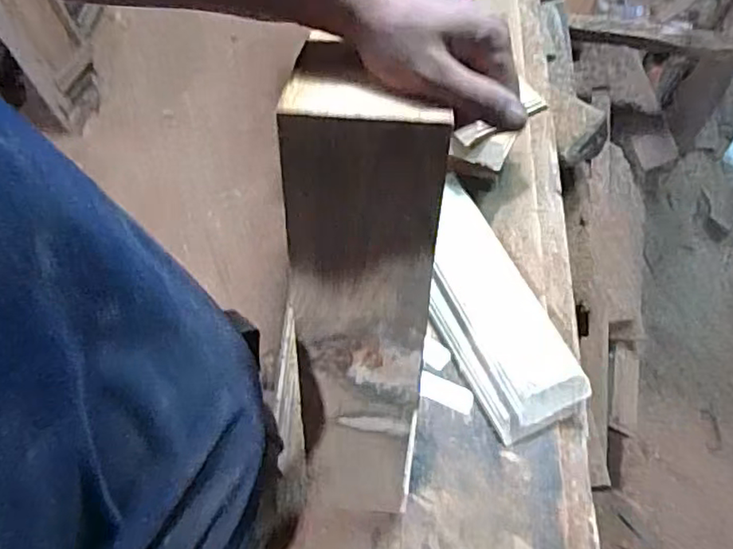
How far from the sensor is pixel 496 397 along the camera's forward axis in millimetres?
809

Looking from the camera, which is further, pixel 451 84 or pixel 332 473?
pixel 332 473

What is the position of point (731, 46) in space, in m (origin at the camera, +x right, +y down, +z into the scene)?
(0.794, -0.497, 1.367)

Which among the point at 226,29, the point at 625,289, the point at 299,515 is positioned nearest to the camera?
the point at 299,515

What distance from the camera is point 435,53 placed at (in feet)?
1.183

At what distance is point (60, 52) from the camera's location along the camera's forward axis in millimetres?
1708

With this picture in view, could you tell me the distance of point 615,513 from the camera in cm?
155.4

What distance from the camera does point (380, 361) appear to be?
0.526m

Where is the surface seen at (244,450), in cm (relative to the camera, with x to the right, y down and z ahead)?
(-8.4, 12.2, 43.0)

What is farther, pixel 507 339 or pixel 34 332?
pixel 507 339

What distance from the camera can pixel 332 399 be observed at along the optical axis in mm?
574

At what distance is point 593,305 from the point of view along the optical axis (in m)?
1.452

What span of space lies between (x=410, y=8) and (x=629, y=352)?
53.01 inches

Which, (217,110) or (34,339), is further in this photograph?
(217,110)

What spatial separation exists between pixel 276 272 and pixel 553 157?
32.08 inches

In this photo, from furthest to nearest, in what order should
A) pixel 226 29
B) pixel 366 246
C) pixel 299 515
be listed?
pixel 226 29
pixel 299 515
pixel 366 246

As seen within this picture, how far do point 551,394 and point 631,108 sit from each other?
1.140 meters

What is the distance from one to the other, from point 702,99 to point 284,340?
4.591 feet

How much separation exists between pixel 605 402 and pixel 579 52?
3.106ft

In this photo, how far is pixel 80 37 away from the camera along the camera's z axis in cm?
179.4

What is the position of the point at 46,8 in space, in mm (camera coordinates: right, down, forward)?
(-863, -719, 1666)

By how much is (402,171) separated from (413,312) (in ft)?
0.426

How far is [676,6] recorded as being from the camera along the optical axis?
2164 millimetres
